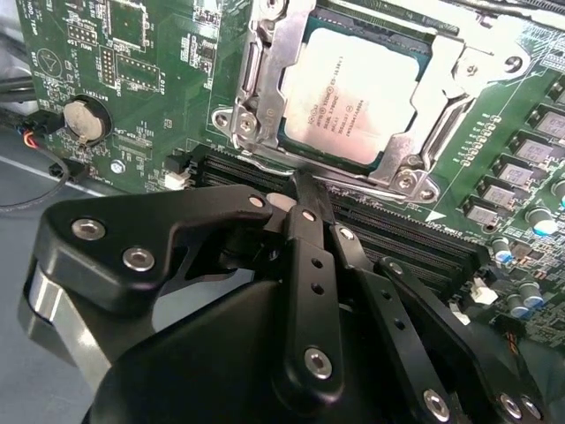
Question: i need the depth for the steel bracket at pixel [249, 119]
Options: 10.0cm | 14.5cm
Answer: 14.5cm

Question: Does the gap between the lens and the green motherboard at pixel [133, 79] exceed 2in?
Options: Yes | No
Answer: Yes

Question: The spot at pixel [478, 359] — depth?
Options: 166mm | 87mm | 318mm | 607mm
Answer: 87mm

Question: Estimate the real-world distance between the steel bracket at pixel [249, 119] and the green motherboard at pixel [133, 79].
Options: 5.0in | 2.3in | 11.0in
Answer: 2.3in

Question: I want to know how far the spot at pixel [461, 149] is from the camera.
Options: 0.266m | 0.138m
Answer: 0.138m

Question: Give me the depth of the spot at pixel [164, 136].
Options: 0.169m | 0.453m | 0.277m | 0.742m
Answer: 0.169m

